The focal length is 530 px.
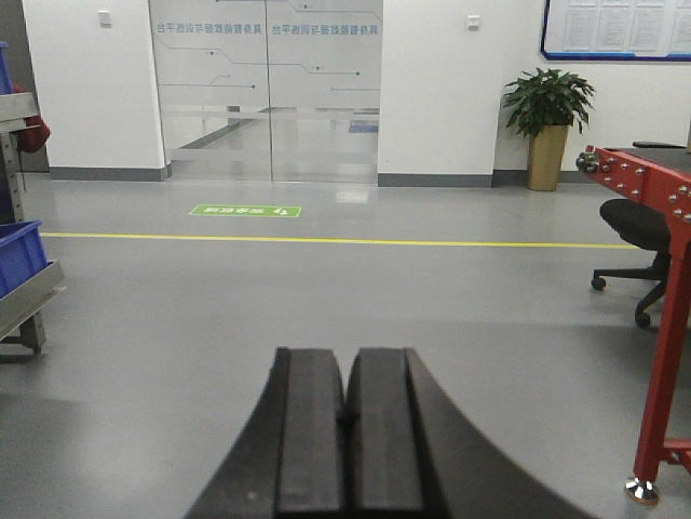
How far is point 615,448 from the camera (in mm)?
1480

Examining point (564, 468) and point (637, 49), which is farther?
point (637, 49)

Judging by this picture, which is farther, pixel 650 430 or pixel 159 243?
pixel 159 243

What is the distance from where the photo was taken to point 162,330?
2110 millimetres

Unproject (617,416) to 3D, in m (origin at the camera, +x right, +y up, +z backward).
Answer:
(0.810, -0.522, -1.610)

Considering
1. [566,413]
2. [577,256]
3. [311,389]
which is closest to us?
[311,389]

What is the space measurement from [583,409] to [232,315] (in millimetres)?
1349

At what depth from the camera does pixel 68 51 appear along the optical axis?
431.3 centimetres

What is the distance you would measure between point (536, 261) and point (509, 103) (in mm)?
1984

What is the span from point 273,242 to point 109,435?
66.13 inches

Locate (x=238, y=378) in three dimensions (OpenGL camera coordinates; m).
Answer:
(-0.361, -0.456, -1.784)

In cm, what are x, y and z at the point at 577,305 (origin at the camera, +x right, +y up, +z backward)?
(99.7, -27.2, -231.9)

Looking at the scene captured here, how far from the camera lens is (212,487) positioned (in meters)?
0.077

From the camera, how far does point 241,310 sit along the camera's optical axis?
7.411 ft

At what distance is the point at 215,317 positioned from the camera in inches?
86.85

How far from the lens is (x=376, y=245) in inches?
120.18

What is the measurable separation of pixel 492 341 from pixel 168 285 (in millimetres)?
1486

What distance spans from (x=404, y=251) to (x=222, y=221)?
4.213 ft

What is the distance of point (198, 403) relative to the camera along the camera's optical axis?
5.448 ft

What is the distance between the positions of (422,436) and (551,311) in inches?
92.79

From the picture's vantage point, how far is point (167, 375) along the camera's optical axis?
180.8cm

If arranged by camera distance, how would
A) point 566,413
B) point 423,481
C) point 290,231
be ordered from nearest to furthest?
point 423,481
point 566,413
point 290,231
